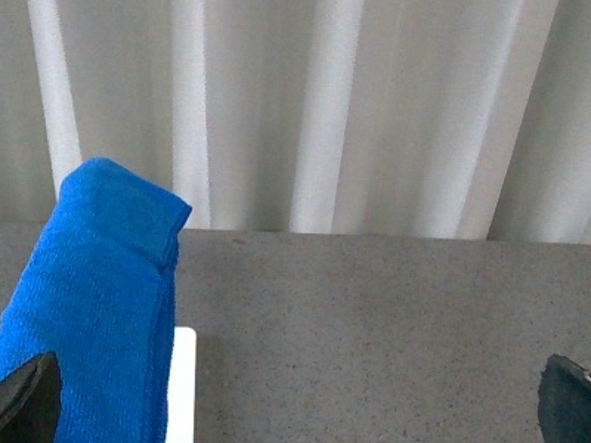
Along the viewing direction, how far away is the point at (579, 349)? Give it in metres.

Estimated at 0.562 m.

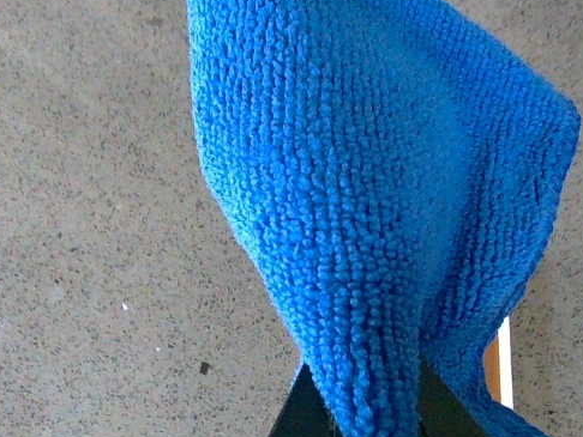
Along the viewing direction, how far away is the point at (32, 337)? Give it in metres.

Estimated at 0.322 m.

